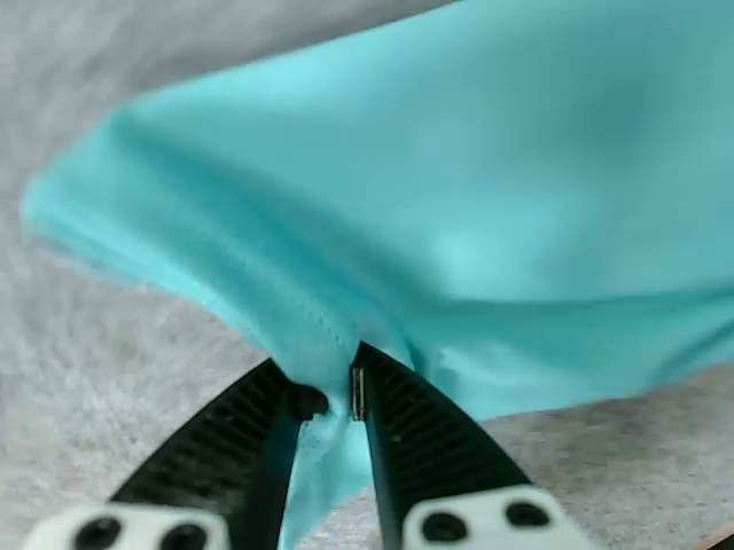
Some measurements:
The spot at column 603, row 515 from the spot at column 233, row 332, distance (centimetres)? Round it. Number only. 20
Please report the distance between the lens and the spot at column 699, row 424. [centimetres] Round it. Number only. 22
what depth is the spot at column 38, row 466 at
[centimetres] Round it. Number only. 21
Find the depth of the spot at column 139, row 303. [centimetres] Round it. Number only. 17
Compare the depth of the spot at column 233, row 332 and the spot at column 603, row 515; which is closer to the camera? spot at column 233, row 332
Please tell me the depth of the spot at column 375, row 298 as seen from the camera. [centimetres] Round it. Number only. 17
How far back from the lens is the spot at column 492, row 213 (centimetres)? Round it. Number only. 15
